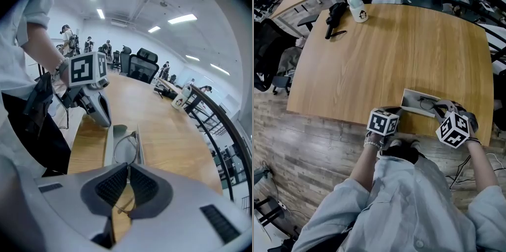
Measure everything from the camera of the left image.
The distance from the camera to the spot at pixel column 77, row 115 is 1.175 metres.
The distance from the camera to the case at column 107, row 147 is 0.187 metres.
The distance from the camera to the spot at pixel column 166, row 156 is 0.233 metres.
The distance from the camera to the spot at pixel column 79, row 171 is 0.144 metres.
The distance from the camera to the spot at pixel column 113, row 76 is 0.598 metres.
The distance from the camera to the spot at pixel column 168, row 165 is 0.212 metres.
